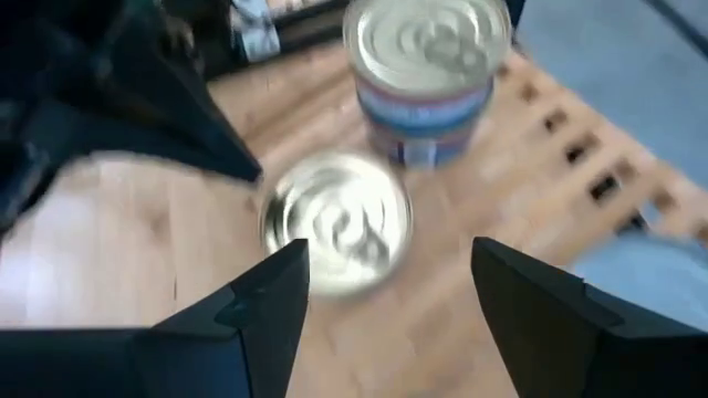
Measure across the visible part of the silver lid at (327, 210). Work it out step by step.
True size ≈ 8.1 cm
Opposite edges: (288, 171), (390, 272)
Apparent size = √((390 - 288)² + (272 - 171)²) = 144 px
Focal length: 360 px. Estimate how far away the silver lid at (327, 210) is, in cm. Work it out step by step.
Distance from the camera = focal length × true size / apparent size = 360 × 8.1 / 144 = 20.2 cm
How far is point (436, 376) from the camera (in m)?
0.346
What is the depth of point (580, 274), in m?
0.180
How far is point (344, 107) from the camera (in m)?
0.483
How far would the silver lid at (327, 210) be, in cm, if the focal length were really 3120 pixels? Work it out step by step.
Distance from the camera = focal length × true size / apparent size = 3120 × 8.1 / 144 = 175.5 cm
